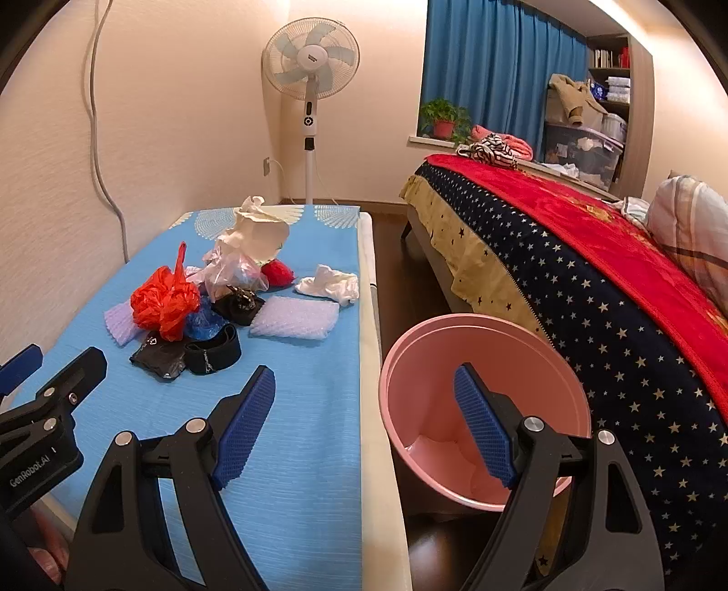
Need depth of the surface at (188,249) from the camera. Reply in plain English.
From the lens, the surface at (188,249) is about 45.6 centimeters away.

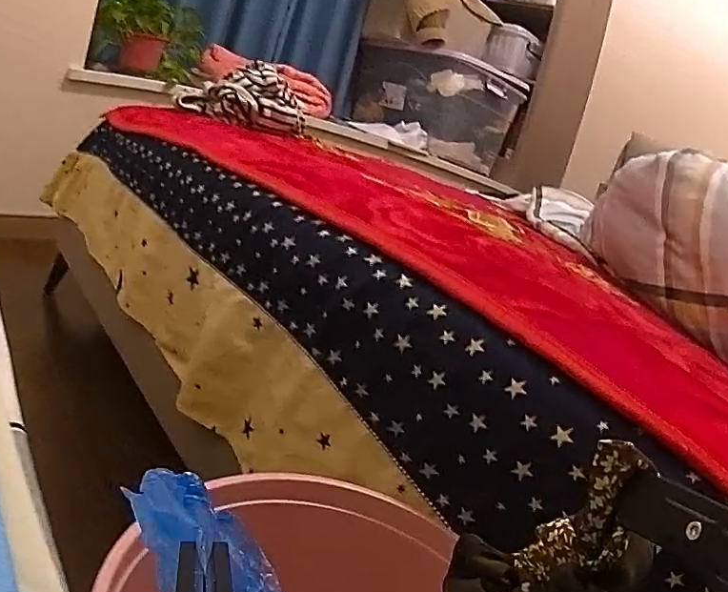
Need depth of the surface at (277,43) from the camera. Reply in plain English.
From the lens, the surface at (277,43) is about 231.1 centimeters away.

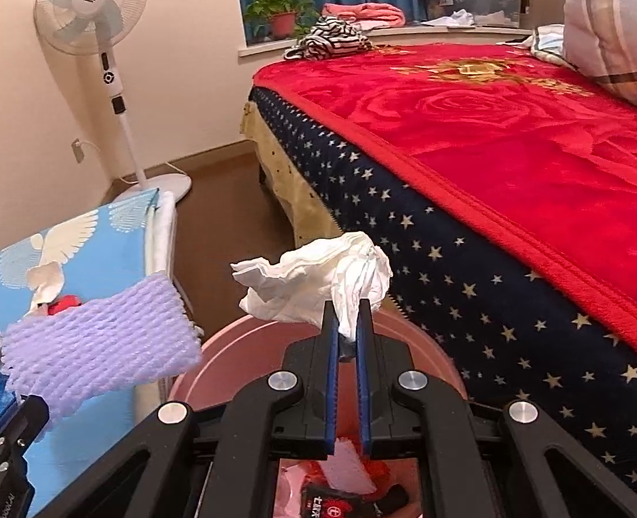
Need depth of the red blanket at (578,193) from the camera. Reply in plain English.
From the lens, the red blanket at (578,193) is about 20.0 centimeters away.

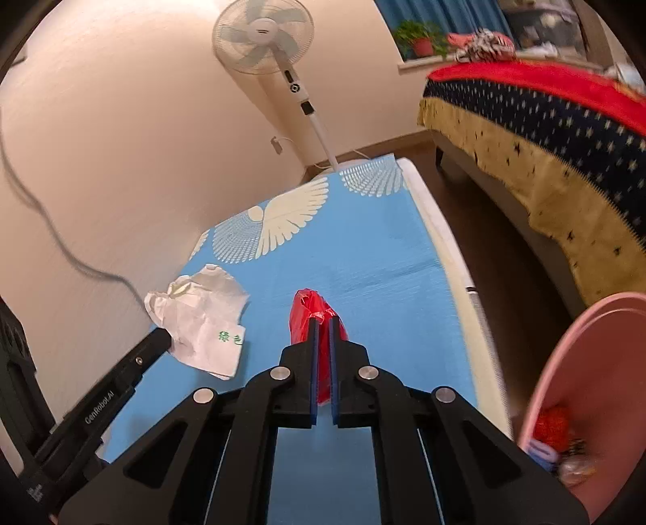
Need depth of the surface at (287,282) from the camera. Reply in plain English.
From the lens, the surface at (287,282) is about 29.4 centimeters away.

